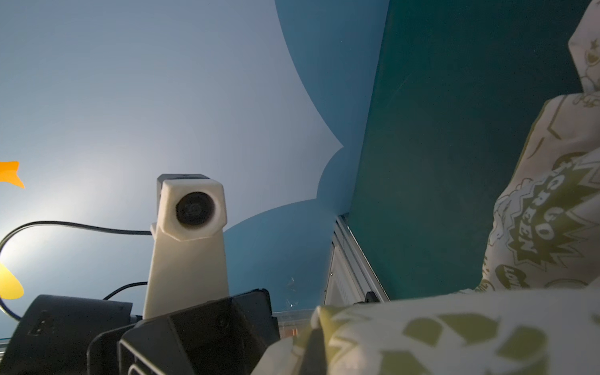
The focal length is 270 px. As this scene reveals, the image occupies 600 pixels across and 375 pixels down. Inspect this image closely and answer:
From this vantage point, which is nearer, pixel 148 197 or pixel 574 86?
pixel 574 86

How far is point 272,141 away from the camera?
557mm

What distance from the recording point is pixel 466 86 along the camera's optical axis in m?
0.268

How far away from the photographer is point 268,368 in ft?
0.268

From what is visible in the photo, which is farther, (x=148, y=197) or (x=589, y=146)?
(x=148, y=197)

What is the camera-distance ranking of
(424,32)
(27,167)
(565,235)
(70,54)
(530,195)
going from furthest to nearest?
1. (27,167)
2. (70,54)
3. (424,32)
4. (530,195)
5. (565,235)

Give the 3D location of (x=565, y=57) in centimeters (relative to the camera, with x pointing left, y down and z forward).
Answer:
(-19.1, -8.7, 17.6)

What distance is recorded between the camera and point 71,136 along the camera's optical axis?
1.637 feet

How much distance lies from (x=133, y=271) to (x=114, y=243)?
0.075 meters

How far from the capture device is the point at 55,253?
1.887 ft

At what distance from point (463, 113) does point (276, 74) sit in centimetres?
34.3

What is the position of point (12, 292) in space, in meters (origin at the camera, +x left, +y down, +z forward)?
(0.574, 0.199, 0.592)

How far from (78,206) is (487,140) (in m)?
0.674

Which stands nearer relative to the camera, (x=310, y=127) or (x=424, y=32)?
(x=424, y=32)

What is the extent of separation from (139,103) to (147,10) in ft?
0.455

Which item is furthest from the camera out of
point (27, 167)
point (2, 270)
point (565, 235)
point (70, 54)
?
point (2, 270)

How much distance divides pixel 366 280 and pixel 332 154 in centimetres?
25.5

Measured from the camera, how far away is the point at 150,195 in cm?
56.0

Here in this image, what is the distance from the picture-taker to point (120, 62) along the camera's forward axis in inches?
18.35

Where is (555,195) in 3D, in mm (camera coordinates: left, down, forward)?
(-143, 4, 138)

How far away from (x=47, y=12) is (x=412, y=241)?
614 millimetres

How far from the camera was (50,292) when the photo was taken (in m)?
0.607

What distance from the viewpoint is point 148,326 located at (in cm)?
12.0
